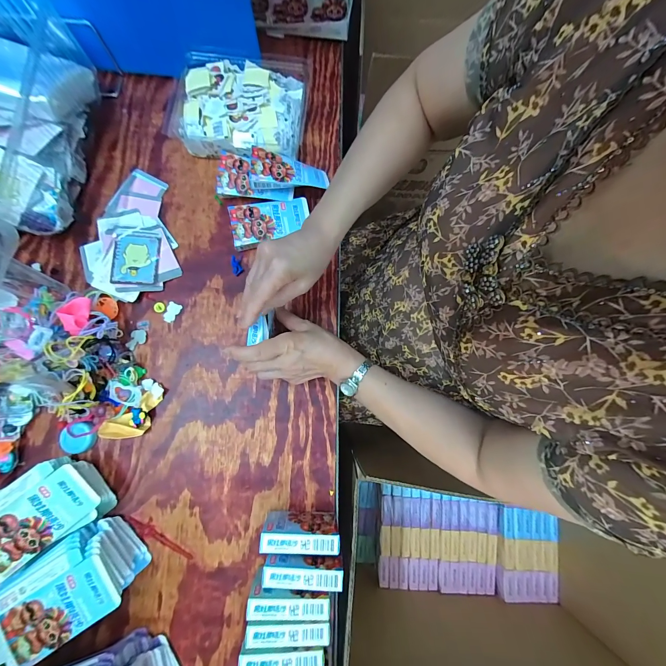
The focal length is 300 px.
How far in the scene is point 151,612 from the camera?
0.387m

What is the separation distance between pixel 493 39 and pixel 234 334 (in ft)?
1.369

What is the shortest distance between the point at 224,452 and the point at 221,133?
483 mm

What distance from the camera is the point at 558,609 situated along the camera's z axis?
0.679 m

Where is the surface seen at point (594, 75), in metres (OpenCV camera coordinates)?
(0.143, -0.141, 0.164)

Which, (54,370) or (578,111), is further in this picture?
(54,370)

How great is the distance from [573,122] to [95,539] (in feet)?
1.970

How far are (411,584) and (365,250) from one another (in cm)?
76.5

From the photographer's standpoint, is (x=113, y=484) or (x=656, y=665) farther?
(x=656, y=665)

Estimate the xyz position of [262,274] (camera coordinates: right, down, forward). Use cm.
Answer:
(-7.5, -6.2, 31.9)

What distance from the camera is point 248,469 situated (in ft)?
1.383

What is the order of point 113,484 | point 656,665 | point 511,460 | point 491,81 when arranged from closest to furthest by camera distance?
point 491,81 < point 511,460 < point 113,484 < point 656,665

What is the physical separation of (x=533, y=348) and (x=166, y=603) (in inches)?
20.70

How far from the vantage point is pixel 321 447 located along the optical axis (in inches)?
16.92

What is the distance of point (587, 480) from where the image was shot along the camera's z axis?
0.665 feet

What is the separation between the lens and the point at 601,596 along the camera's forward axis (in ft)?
2.141

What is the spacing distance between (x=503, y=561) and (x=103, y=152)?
47.50 inches

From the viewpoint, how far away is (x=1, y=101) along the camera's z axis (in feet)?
1.387

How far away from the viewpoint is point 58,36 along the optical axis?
1.562ft

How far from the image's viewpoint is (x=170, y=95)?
0.545 m

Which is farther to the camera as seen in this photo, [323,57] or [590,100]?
[323,57]

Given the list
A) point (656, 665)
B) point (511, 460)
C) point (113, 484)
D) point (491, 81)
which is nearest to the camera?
point (491, 81)

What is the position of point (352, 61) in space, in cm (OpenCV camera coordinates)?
(4.0, -54.7, 60.3)
